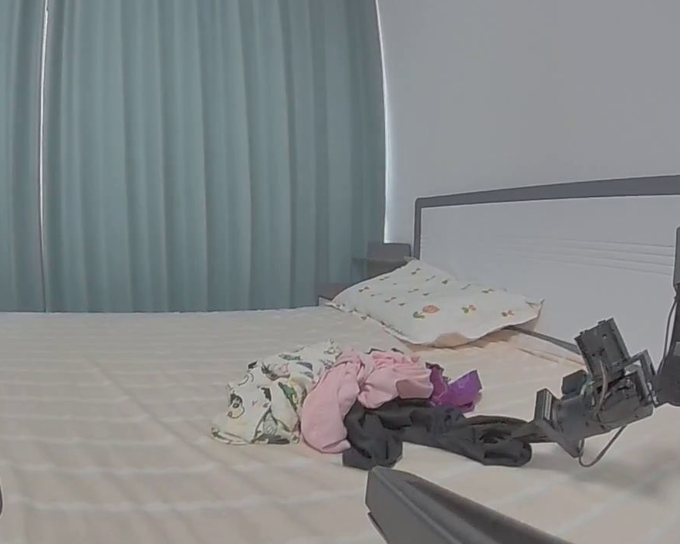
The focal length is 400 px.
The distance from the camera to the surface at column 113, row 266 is 5.3ft.
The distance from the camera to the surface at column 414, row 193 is 6.2ft.
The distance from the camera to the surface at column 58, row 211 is 4.9ft.
